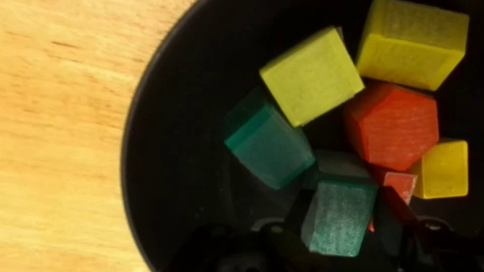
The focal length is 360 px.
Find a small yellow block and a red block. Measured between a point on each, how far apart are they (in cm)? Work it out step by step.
Small yellow block: at (311, 78), depth: about 14.3 cm
Red block: at (391, 112), depth: about 15.2 cm
Gap across the image: about 3.6 cm
Depth gap = 15.2 - 14.3 = 0.9 cm
Distance = sqrt(gap across the image^2 + depth gap^2) = sqrt(3.6^2 + 0.9^2) = 3.7 cm
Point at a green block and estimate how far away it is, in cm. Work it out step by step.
Location: (267, 144)
Edges: (233, 108), (299, 174)
Size in pixels = sqrt((299 - 233)^2 + (174 - 108)^2) = 93 px
Physical size: about 4.2 cm
Depth = focal length * physical size / size in pixels = 360 * 4.2 / 93 = 16.3 cm
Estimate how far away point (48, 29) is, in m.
0.16
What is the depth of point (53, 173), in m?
0.19
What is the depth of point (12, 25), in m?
0.16
